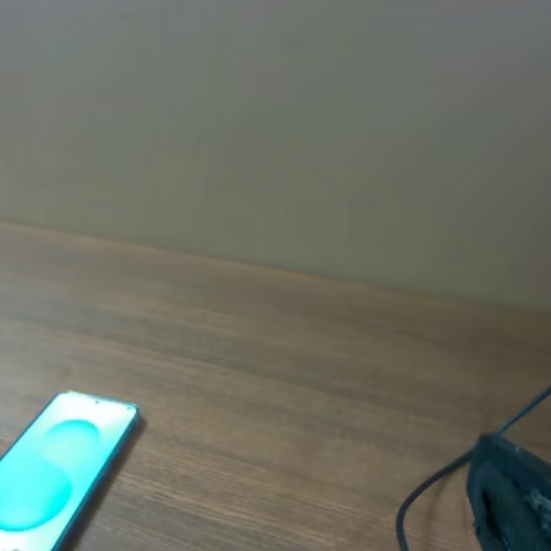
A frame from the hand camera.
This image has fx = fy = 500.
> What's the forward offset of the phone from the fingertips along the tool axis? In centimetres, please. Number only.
15.7
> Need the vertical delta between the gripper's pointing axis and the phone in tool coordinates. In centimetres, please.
17.1 down
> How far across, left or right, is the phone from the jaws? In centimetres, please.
11.6 left
